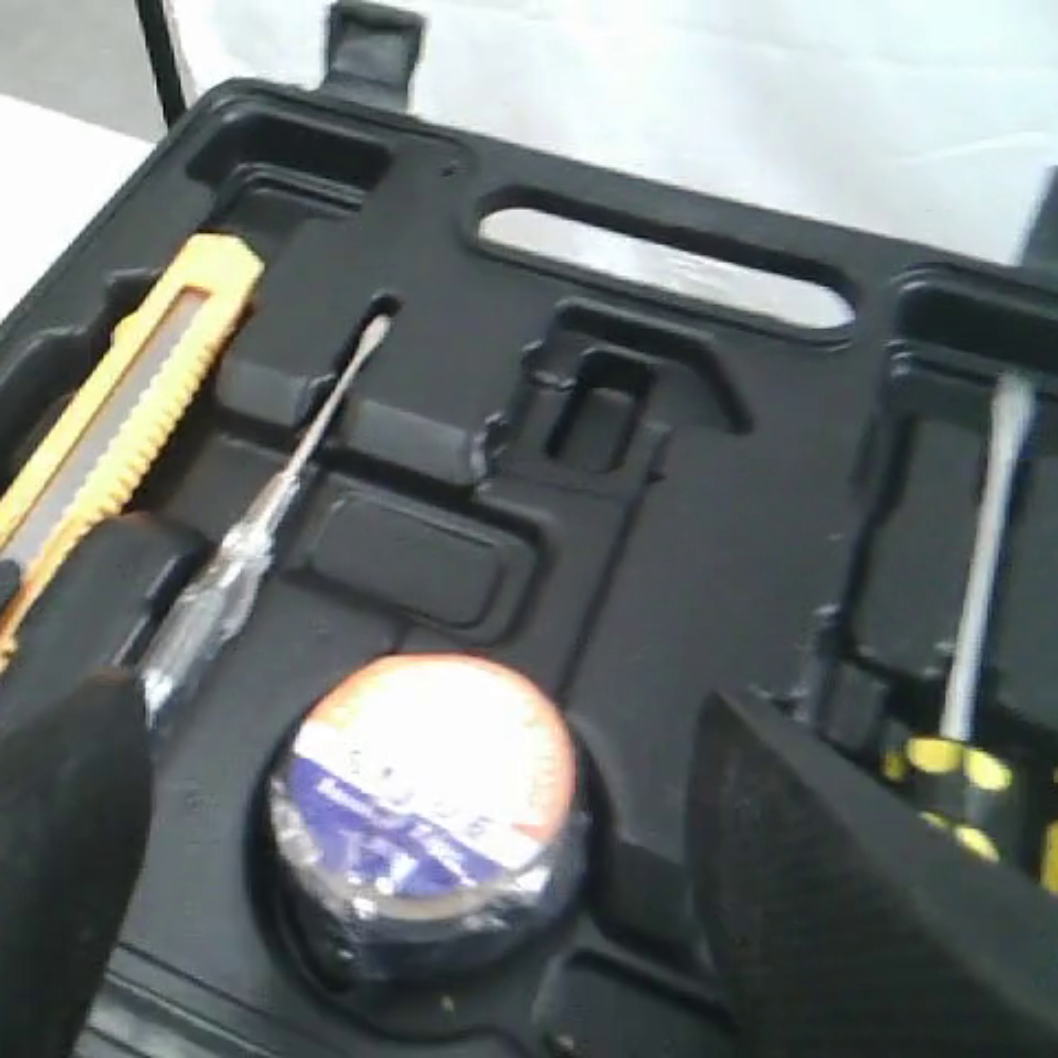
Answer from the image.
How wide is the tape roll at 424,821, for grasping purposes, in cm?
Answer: Roughly 5 centimetres.
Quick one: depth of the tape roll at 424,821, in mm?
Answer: 176 millimetres.
